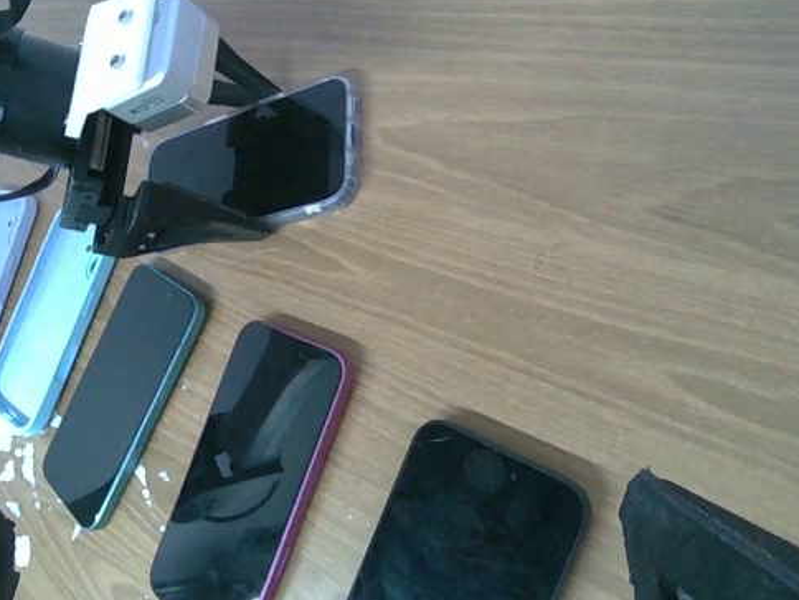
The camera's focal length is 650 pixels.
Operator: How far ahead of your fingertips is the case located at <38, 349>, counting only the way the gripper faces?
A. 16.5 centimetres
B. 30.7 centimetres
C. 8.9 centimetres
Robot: B
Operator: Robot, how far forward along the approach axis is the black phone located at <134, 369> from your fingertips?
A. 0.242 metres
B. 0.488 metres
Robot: A
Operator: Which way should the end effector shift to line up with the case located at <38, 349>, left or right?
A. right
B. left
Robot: B
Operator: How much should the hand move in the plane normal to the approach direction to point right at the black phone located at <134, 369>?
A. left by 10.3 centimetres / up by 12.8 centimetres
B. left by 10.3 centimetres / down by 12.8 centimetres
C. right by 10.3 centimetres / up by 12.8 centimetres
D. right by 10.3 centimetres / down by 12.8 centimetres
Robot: B
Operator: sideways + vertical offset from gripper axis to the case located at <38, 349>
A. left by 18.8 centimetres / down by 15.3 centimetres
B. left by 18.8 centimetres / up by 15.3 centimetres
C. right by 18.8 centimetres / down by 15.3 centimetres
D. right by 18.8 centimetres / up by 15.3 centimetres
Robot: A
